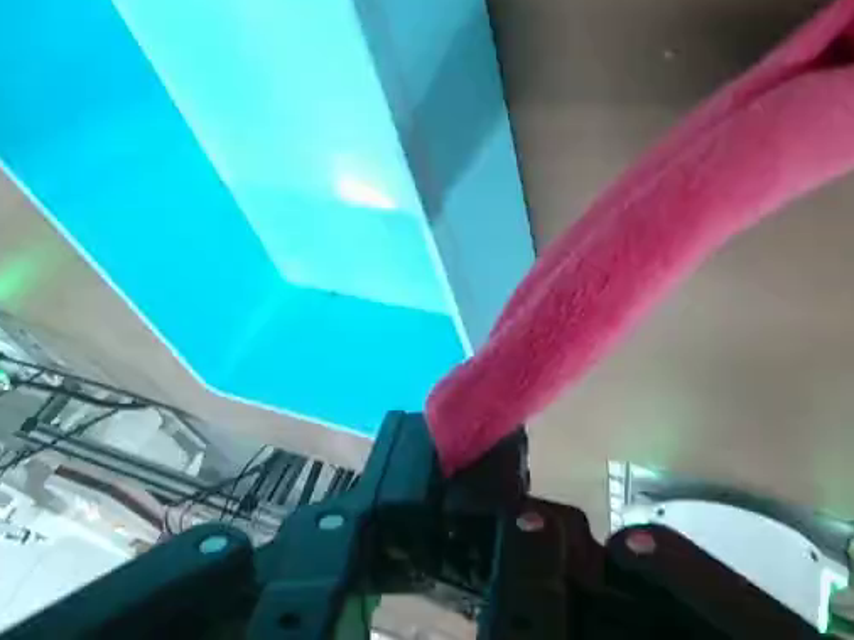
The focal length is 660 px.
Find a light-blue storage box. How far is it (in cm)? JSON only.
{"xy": [252, 151], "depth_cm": 40.9}
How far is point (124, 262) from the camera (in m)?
0.391
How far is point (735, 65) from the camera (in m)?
0.257
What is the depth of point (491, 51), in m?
0.280
